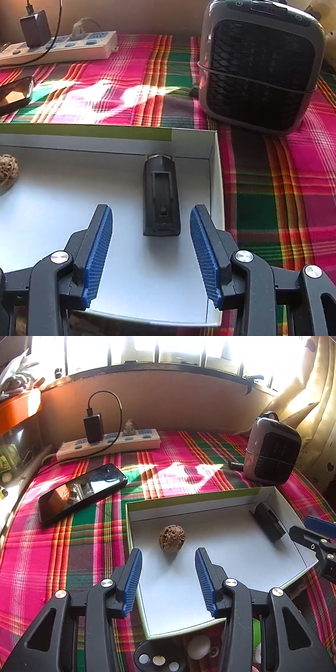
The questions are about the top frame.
How far back from the lens is the black oblong block at (161, 198), in meters? Digits only. -> 0.168
Looking at the picture, what's the actual width of the black oblong block at (161, 198), in meters? Digits only. -> 0.025
Work out how far the small grey heater at (261, 65) is from the camera's viewpoint. (Unit: meters) Digits only. -> 0.182
